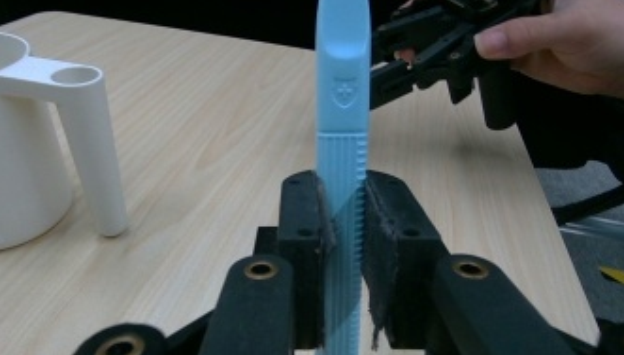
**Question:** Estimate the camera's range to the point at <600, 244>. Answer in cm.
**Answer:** 120.4cm.

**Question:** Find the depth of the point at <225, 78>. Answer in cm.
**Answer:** 42.8cm.

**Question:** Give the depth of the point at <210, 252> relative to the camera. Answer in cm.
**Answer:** 23.8cm.

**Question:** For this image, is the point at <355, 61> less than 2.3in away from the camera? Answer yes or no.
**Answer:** No.

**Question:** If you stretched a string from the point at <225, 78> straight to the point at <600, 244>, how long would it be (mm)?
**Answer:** 1254mm.

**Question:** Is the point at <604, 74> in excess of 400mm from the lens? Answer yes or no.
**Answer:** No.

